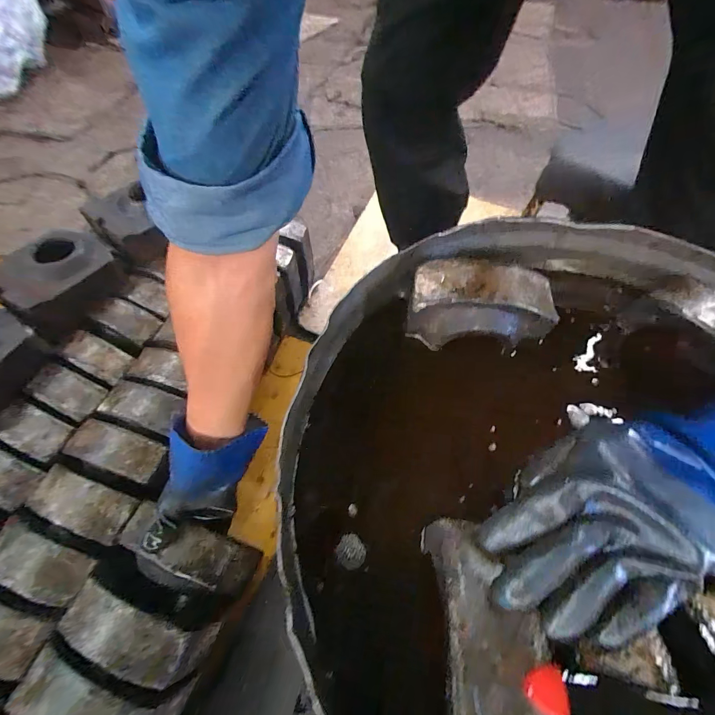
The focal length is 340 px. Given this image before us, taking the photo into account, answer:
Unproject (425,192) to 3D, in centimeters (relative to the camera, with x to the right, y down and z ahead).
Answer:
(13.2, -32.0, 66.4)

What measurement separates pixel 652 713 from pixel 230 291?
397mm

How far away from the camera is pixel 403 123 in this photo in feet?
1.899

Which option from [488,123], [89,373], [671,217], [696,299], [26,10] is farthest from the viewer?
[26,10]

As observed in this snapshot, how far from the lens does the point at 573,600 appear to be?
216 millimetres

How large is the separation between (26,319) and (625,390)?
916mm

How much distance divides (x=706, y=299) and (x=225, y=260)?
48.7 centimetres

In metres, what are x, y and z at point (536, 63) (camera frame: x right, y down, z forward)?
(0.929, -1.525, 1.777)

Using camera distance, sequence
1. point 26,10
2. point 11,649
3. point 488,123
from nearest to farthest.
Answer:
point 11,649, point 488,123, point 26,10

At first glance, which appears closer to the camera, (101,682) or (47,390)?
(101,682)

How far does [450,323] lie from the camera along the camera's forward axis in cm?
38.1

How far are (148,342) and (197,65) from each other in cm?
56.2

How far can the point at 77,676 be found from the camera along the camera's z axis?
0.380 meters

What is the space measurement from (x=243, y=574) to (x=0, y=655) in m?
0.282

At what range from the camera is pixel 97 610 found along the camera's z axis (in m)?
0.425

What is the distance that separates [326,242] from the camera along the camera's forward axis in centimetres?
104.0

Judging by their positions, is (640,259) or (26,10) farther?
(26,10)

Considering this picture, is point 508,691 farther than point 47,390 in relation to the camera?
No

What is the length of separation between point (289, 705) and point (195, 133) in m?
0.684

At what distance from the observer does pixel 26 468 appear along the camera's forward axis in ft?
1.738

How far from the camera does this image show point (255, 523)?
0.620 meters

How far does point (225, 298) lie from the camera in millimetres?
303

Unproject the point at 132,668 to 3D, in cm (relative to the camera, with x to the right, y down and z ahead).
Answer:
(-25.8, 35.6, 39.3)
